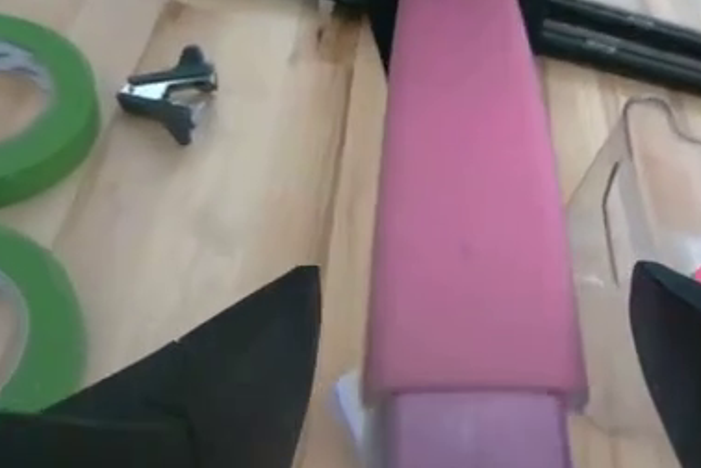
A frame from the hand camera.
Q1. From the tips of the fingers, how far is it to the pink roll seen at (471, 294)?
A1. 0.019 m

